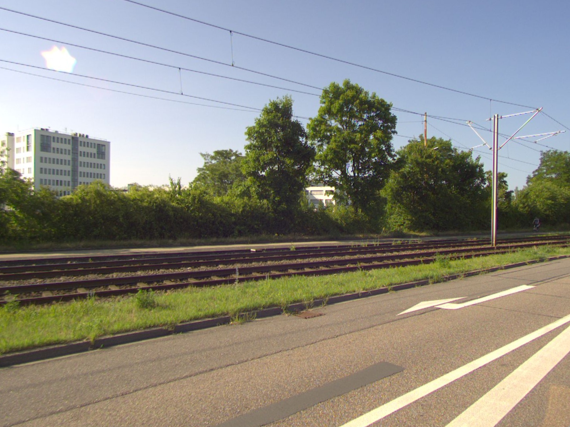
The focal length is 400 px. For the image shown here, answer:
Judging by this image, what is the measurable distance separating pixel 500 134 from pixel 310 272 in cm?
1770

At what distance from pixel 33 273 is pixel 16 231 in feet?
31.6

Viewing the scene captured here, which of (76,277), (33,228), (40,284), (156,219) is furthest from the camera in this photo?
(156,219)

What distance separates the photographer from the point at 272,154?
2563 centimetres

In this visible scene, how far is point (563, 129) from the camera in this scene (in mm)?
20747

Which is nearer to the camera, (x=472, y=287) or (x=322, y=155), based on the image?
(x=472, y=287)

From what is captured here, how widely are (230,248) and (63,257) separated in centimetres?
708

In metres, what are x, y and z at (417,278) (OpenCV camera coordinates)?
(3.13, 1.48, 9.58)

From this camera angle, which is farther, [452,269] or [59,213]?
[59,213]

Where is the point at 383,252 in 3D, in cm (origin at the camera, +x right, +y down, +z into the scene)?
(454, 173, 1858)

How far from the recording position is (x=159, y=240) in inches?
823

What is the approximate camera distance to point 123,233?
2085 cm

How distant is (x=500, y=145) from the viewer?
2324cm

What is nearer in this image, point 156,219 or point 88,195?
point 88,195

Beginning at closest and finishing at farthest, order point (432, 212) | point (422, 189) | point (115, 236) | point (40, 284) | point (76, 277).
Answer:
point (40, 284)
point (76, 277)
point (115, 236)
point (422, 189)
point (432, 212)

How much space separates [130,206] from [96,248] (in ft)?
8.89

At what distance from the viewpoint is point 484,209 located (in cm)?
4383

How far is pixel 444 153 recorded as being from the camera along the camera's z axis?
126ft

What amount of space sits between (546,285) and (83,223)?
61.8 feet

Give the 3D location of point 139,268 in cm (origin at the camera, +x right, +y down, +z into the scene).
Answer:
(-430, 157, 1171)

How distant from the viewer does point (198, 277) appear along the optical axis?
10.7 meters

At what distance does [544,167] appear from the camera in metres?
65.0

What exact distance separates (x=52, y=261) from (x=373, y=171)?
24371 mm
